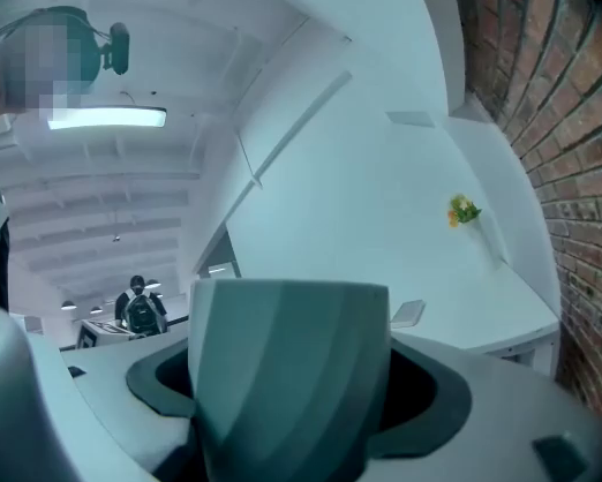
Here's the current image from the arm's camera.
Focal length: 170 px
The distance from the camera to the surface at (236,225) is 2.13 m.
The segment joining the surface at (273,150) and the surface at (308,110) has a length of 0.44 m.
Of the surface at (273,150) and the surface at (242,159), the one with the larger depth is the surface at (242,159).
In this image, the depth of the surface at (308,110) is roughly 1.06 m.
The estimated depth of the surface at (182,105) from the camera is 1.46 m.
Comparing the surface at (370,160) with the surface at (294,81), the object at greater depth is the surface at (294,81).
